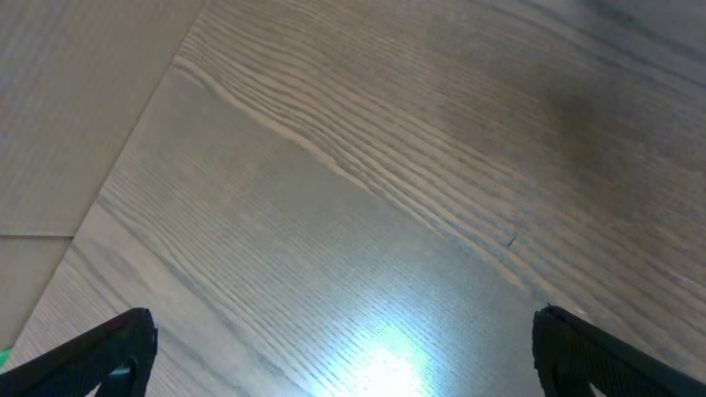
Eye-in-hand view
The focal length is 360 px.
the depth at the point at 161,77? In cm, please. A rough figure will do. 43
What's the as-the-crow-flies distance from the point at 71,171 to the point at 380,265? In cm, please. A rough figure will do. 36
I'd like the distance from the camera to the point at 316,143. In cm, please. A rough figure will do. 36
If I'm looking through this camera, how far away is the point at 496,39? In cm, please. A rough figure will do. 32
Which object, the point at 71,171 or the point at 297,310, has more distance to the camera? point at 71,171
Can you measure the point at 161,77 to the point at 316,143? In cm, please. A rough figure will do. 22
